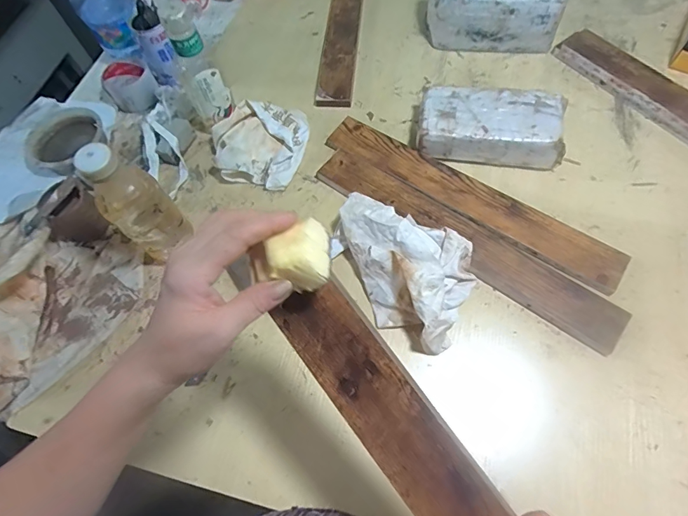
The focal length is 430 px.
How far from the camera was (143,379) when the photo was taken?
0.286 meters

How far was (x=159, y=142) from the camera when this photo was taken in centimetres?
67.3

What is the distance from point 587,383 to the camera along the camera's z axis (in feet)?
1.659

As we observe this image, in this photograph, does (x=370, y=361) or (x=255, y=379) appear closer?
(x=370, y=361)

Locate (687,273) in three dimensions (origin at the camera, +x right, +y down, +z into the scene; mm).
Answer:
(457, 21, 556)

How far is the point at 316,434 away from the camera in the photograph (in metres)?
0.508

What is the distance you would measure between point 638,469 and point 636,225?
327 millimetres

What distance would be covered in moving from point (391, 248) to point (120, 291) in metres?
0.384

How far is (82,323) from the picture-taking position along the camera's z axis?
0.593 m

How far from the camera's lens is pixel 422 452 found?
12.55 inches

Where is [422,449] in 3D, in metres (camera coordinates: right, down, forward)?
(0.060, 0.144, 0.319)

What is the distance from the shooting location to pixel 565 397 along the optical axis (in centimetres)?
50.4

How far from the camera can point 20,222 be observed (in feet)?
2.146

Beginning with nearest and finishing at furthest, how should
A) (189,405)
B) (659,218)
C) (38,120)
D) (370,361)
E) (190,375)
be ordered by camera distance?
(190,375)
(370,361)
(189,405)
(659,218)
(38,120)

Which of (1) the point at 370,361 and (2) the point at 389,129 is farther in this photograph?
(2) the point at 389,129

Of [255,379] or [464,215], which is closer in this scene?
[255,379]

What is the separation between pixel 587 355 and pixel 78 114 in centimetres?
86.7

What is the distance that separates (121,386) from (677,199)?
0.733m

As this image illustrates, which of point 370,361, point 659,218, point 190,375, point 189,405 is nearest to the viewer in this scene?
point 190,375

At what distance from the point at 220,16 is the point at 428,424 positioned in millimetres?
895

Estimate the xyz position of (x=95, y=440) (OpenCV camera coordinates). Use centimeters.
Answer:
(-17.4, 12.8, 30.1)

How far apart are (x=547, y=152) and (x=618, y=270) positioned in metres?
0.190

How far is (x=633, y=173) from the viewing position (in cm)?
63.5
